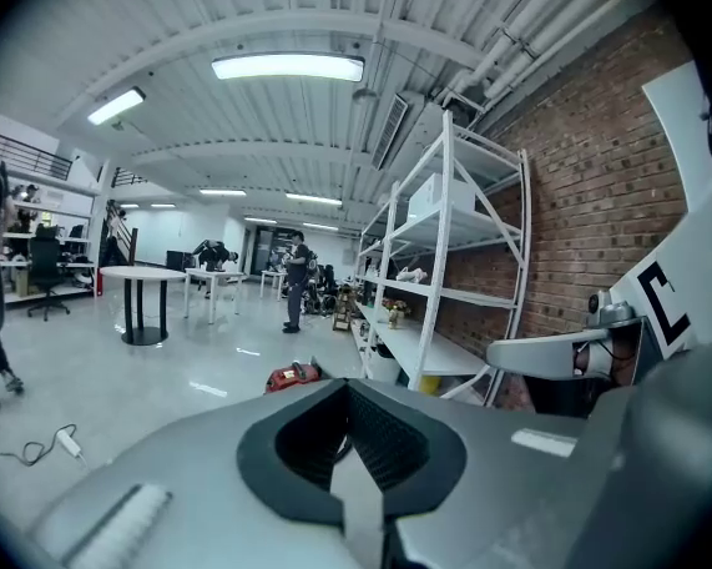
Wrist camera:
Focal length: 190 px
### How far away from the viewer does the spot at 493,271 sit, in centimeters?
123 cm.

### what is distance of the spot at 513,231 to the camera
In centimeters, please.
89 cm.

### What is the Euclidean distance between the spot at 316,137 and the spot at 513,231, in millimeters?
2726 mm.

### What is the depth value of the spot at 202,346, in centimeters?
164 cm.

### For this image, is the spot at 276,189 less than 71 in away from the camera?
Nope.

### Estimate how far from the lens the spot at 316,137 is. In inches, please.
91 in.

